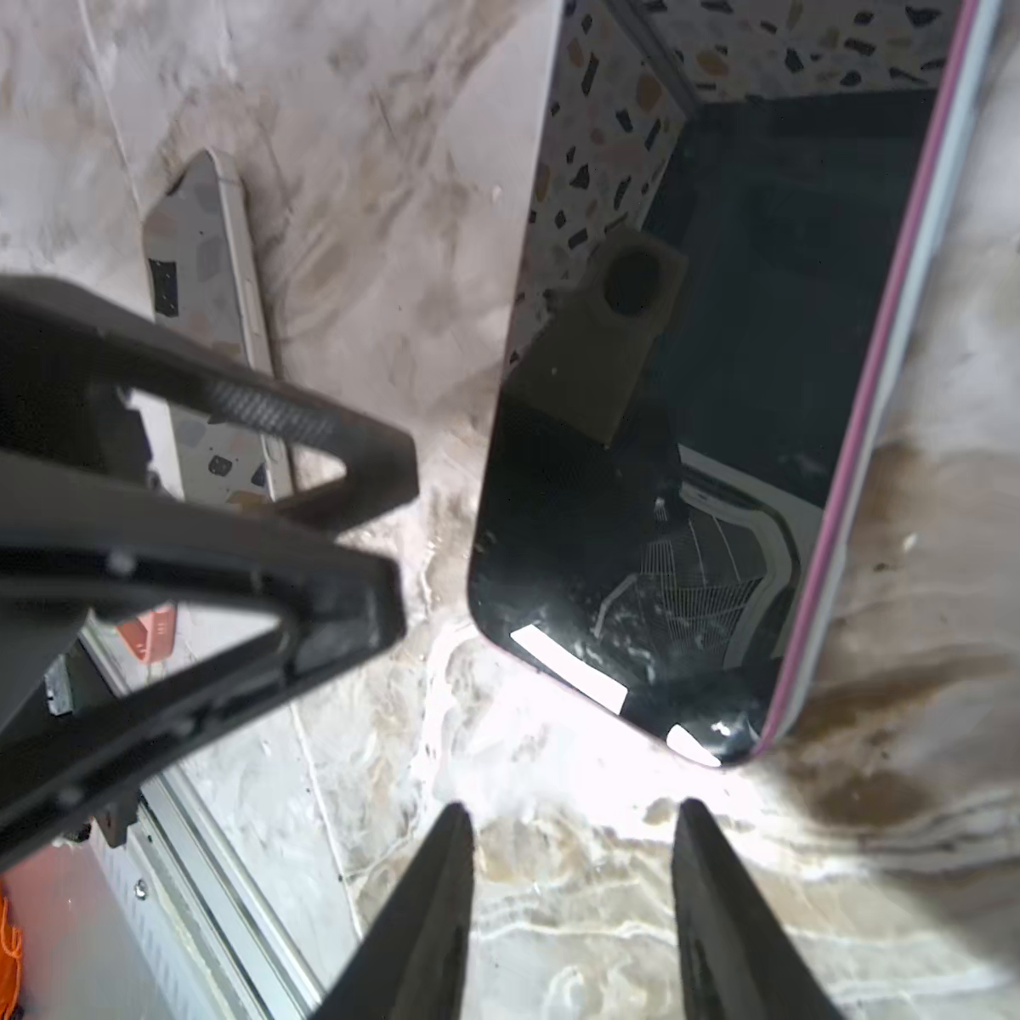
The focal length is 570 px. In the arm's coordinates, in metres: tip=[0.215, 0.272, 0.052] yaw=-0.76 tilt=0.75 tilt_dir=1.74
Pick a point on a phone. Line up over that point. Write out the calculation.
Phone: pixel (752, 143)
Spot straight below the gripper: (669, 747)
Error right in the image ≈ 0.021 m
Error up in the image ≈ 0.107 m
Image right, in the arm's axes = (cos(yaw), sin(yaw)) = (cos(-0.76), sin(-0.76)) = (0.725, -0.689)
Image up, in the arm's axes = (-sin(yaw), cos(yaw)) = (0.689, 0.725)
Move = error right × image right + error up × image up = 0.021 × (0.725, -0.689) + 0.107 × (0.689, 0.725) = (0.089, 0.063) m
Target = tip + move = (0.215, 0.272) + (0.089, 0.063) = (0.304, 0.335) m
Length of the move = √(0.089² + 0.063²) = 0.109 m
Already lined up (within 0.02 m)? 0.109 ≥ 0.02, so no
